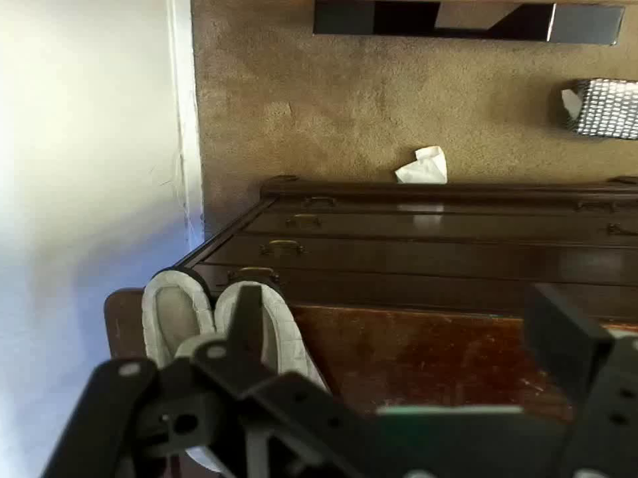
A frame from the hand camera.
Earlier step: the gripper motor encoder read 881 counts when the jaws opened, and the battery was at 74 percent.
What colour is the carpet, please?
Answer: The carpet is brown.
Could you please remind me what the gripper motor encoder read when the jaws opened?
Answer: 881 counts
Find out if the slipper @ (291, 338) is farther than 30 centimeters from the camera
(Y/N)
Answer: Y
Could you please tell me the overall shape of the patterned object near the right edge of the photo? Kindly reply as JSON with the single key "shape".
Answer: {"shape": "box-like"}
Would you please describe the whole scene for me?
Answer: The camera looks down on a dark wooden chest of drawers with a pair of pale slippers resting on top at the left. Beyond it is a carpeted floor with a piece of white paper or tissue and a patterned box, and a pale wall runs along the left side. Dark gripper parts fill the bottom of the view.
